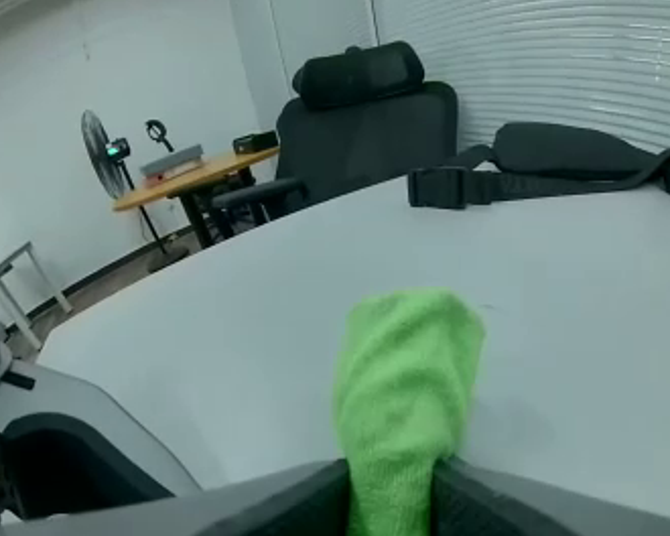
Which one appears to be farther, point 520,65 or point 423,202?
point 520,65

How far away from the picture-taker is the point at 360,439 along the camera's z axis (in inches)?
3.63

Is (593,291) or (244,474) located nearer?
(244,474)

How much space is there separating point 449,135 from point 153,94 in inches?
114.14

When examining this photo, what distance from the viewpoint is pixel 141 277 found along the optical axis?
2.490 meters

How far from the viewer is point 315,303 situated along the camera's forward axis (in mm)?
240

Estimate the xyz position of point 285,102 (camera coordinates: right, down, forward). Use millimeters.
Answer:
(-366, -1143, 2062)

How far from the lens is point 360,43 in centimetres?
110.0

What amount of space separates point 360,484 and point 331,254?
0.236 m

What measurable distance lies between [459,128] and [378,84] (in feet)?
0.901

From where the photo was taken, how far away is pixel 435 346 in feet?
0.350

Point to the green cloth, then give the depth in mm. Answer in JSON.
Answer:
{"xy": [405, 376], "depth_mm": 100}

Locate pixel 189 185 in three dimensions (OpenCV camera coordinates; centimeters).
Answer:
(-60.4, -34.6, 125.4)

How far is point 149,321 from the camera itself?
286 mm

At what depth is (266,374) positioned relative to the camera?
185mm

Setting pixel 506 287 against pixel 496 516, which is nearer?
pixel 496 516

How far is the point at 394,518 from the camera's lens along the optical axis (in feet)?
0.266

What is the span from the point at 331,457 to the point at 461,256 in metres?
0.193
